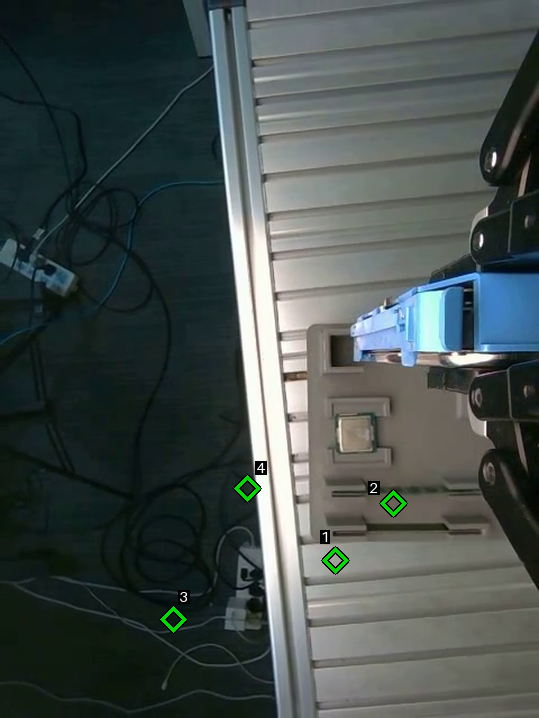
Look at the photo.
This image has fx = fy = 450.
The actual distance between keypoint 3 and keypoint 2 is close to 1106 millimeters.
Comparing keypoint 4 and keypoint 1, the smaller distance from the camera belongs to keypoint 1.
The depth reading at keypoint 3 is 1252 millimeters.
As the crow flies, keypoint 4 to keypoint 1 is 855 millimeters.
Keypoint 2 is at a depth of 419 millimeters.
